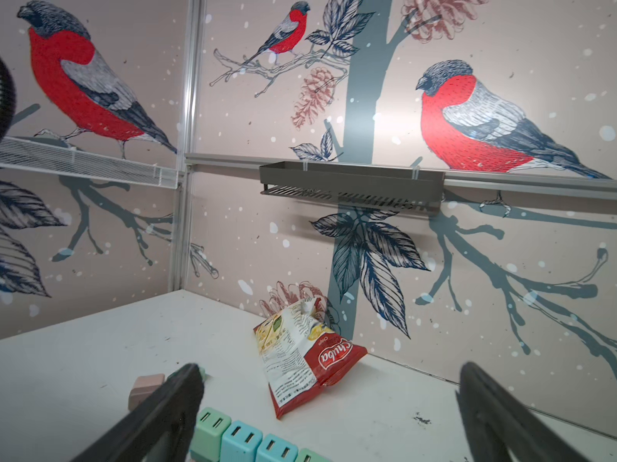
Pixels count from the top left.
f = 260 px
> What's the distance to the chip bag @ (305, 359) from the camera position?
19.3 inches.
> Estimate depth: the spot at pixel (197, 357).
21.8 inches.
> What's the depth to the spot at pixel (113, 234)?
30.6 inches.
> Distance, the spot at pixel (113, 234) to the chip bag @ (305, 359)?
25.5 inches.
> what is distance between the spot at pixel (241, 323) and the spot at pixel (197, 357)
6.7 inches.
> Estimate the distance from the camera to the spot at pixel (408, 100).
24.0 inches.
